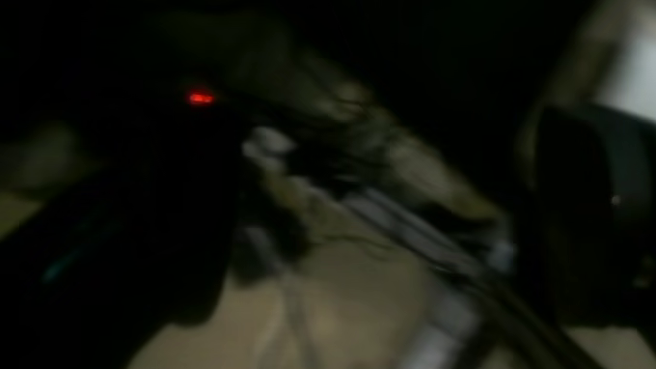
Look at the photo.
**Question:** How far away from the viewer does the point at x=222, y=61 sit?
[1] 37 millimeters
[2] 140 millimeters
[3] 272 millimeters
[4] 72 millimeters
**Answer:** [2]

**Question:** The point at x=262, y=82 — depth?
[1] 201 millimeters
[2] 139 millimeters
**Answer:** [2]

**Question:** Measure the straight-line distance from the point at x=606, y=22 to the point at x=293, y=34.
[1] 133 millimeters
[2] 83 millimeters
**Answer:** [2]

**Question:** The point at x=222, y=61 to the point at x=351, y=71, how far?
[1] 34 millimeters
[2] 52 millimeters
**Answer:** [1]

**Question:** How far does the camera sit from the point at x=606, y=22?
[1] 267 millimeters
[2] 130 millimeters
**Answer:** [2]

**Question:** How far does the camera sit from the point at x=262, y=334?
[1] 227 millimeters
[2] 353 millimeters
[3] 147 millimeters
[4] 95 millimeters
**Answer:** [3]

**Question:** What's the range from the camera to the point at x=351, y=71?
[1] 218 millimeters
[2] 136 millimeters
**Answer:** [2]

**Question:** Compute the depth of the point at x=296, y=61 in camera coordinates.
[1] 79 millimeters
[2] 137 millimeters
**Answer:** [2]

